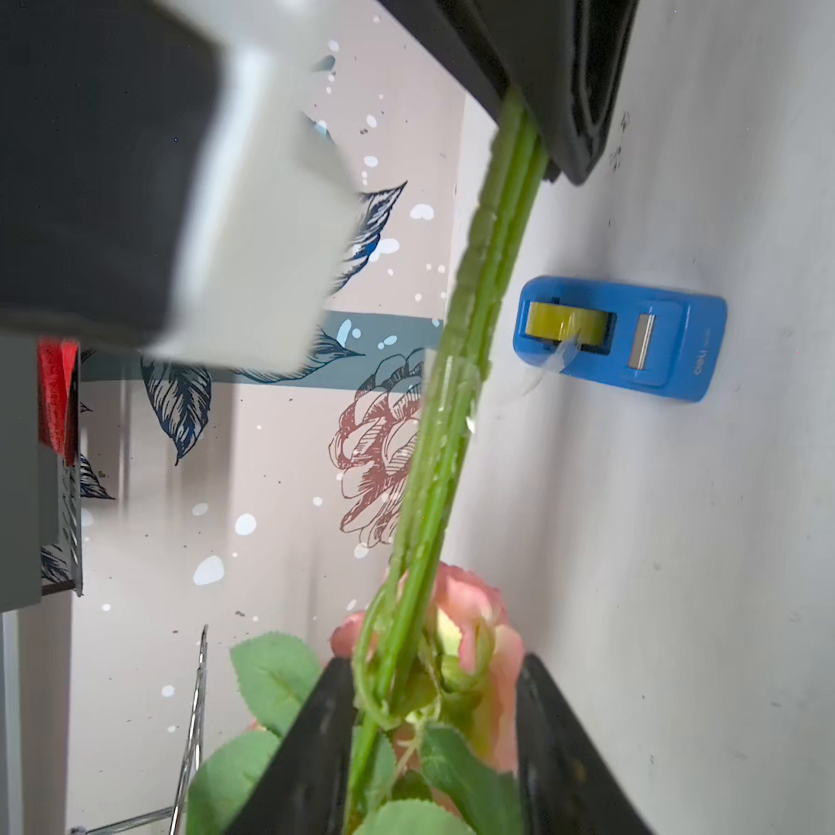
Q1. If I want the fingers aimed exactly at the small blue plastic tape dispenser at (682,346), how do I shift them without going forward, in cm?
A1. right: 12.4 centimeters, up: 0.9 centimeters

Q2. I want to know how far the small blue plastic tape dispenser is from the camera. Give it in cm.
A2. 23.0 centimeters

